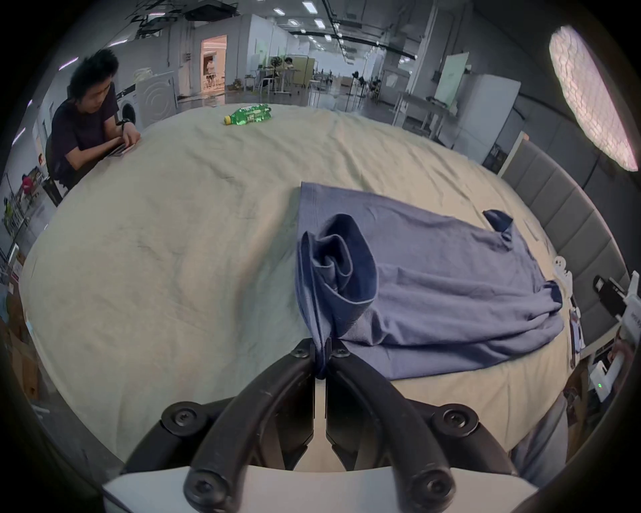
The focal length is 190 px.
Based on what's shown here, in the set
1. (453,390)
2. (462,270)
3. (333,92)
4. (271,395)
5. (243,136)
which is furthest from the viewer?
(333,92)

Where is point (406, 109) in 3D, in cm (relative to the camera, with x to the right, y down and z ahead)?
(243.3, -421.3, 396.8)

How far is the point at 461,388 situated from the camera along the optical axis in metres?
0.132

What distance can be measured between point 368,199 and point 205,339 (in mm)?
267

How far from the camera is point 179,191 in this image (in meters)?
0.236

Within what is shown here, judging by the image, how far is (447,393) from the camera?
0.130 m

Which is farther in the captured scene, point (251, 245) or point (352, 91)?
point (352, 91)

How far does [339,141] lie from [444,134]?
4085mm

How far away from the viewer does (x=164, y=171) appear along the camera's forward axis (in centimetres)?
26.8

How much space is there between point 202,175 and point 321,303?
0.304 m

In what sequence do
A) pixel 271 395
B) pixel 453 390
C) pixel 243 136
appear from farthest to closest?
pixel 243 136 > pixel 453 390 > pixel 271 395

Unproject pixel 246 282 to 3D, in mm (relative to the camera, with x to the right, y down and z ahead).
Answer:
(-70, 24, 171)

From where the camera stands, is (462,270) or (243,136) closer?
(462,270)

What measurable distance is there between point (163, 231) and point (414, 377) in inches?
12.82

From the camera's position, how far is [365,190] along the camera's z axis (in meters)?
0.297

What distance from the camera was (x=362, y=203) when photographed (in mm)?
263

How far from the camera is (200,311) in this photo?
0.146 meters

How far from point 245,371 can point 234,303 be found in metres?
0.060

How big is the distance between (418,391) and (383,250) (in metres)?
0.158

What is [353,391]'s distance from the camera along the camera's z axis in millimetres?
62

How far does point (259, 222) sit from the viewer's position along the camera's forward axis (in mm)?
218

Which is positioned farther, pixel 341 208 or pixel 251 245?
pixel 341 208

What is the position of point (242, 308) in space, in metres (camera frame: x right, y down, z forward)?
(-0.069, 0.046, 0.156)
